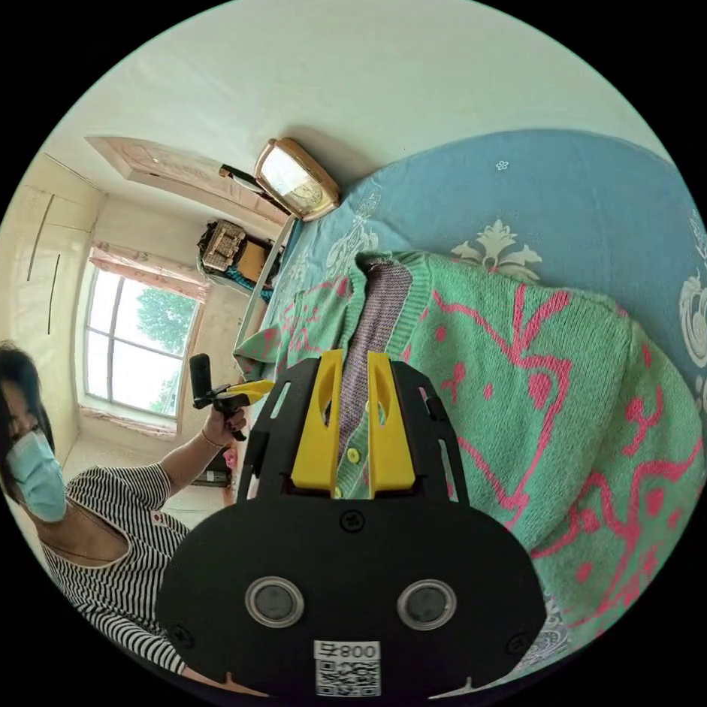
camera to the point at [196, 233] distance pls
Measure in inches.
The camera is 89.9 in from the point at [196, 233].

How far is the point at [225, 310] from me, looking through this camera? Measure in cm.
295.8 cm from the camera.

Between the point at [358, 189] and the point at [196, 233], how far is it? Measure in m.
It's about 3.082 m.

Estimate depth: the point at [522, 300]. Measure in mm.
Close to 167 mm.

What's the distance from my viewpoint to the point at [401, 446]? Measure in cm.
Around 6.9 cm.

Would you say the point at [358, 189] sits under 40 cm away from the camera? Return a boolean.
False

